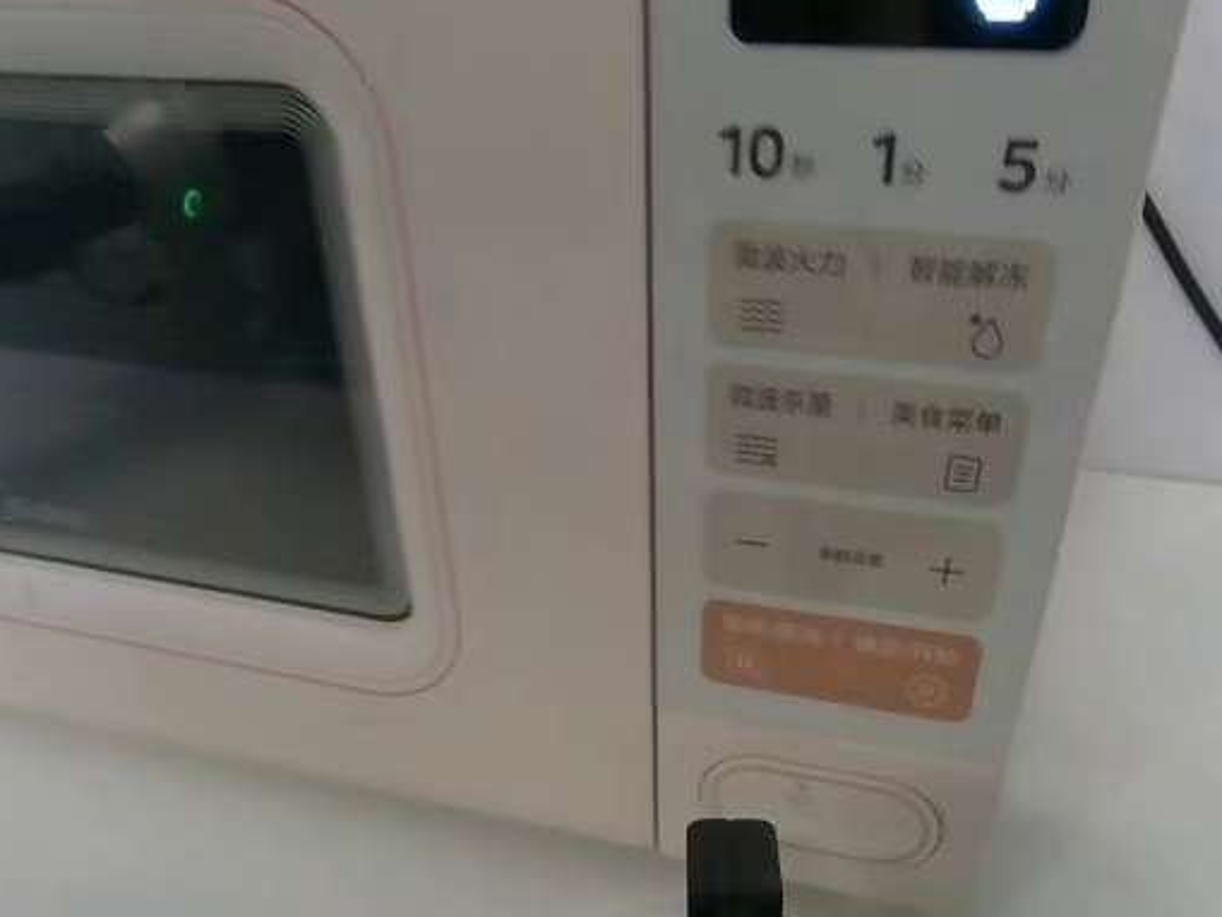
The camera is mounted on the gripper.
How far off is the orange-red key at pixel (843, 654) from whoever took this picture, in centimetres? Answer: 20.5
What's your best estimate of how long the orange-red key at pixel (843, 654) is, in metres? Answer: 0.059
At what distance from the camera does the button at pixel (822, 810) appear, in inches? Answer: 9.1
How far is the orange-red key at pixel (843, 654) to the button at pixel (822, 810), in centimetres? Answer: 4.9
